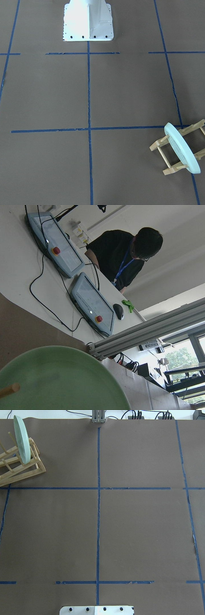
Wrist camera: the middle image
Operator: Distance of the metal beam located at <169, 328> from the lens? Give it in mm. Digits only.
Robot: 522
Operator: what is distance of the man located at <124, 252> to the camera
Give it in mm. Digits only.
Robot: 1494
Operator: what depth is the mouse located at <118, 311> at
Give it in mm. Digits only.
Robot: 1205
Operator: How far is the man located at <124, 252> from the metal beam located at <169, 328>? Give it in mm. Digits only.
Robot: 1080
Operator: Which is farther from the spot the photo was taken from, the point at <173, 388> or the point at <7, 280>?
Robot: point at <173, 388>
Operator: How far away from the viewer does the point at <35, 307> sit? Give it in mm. Digits only.
Robot: 664
